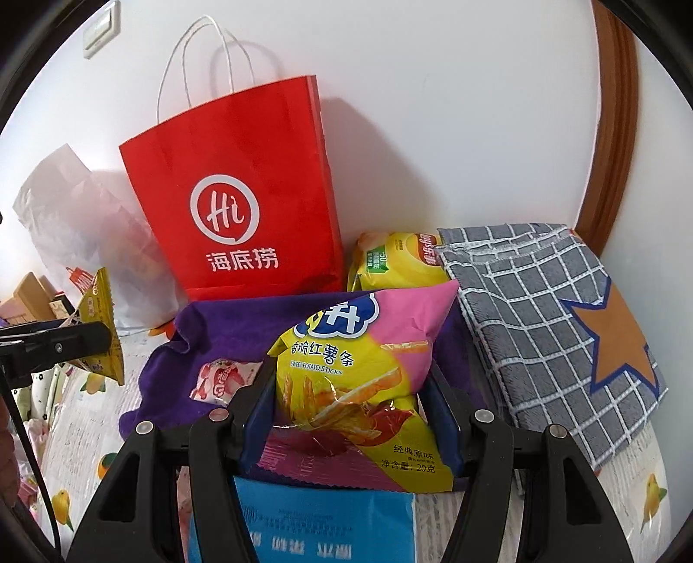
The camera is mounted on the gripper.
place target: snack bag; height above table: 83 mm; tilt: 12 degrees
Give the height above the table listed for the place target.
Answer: 83 mm
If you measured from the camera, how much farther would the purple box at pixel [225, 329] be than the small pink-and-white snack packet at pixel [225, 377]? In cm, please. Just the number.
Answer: 7.7
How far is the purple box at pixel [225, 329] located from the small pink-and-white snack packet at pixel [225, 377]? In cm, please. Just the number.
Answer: 9.3
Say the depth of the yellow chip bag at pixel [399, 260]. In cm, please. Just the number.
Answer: 33.4
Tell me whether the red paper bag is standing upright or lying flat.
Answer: The red paper bag is standing upright.
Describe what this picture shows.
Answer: A black gripper holds a pink and yellow snack bag above a table with a purple cloth-covered container, a red paper bag, a grey checked cloth item and other snack packets.
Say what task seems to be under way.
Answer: Picking up or placing a snack bag
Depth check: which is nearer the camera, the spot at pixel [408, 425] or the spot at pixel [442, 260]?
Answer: spot at pixel [408, 425]
